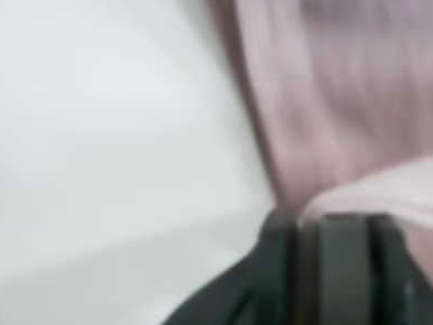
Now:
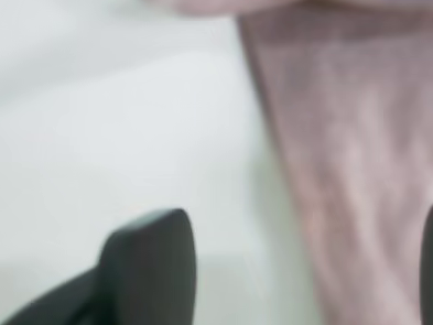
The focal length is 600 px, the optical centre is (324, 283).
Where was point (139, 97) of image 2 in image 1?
hidden
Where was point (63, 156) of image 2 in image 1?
out of view
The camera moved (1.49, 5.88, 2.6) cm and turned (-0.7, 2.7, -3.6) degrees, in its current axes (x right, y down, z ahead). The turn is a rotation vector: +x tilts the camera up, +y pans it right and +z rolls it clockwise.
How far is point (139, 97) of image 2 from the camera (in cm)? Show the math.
In image 1: hidden, so can't triangulate
Depth by eye: about 17.6 cm
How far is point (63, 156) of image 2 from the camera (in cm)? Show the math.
In image 1: out of view, so can't triangulate
Depth by eye: about 18.3 cm
